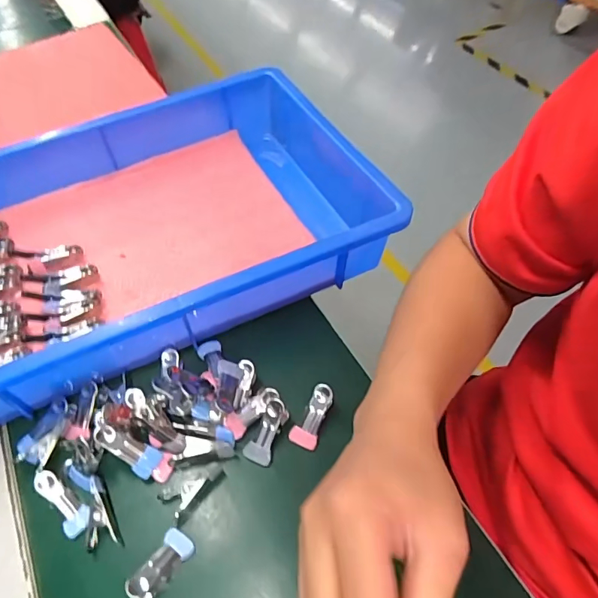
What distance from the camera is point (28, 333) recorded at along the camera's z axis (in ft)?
1.229

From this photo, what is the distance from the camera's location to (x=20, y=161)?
46.4cm

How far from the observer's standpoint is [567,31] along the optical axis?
1.846 m

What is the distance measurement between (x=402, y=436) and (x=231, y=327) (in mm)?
213

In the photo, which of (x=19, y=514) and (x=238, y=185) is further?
(x=238, y=185)

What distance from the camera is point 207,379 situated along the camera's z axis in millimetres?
359

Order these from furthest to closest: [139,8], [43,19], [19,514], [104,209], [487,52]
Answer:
[487,52]
[139,8]
[43,19]
[104,209]
[19,514]

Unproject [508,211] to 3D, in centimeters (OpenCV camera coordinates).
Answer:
(13.4, -5.5, 30.3)

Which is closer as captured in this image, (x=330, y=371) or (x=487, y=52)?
(x=330, y=371)

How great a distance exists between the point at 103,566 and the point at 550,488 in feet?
1.123

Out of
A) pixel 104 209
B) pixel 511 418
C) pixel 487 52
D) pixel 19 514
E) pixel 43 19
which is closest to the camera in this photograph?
pixel 19 514

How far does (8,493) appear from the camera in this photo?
0.316m

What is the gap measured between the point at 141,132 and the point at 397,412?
1.409 feet

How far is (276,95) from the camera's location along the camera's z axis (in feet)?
1.777

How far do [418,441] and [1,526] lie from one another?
0.313m

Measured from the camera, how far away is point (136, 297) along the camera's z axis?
42.0cm

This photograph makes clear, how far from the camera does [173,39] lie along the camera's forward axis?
5.418ft

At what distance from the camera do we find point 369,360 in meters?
0.945

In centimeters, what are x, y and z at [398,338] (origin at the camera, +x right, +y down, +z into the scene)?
(7.0, 2.9, 31.9)

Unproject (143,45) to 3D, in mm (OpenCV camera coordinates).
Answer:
(-516, -825, 1473)

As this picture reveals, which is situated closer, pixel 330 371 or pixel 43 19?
pixel 330 371

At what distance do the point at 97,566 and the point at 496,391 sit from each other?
0.368 m

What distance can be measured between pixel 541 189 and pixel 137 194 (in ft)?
1.329
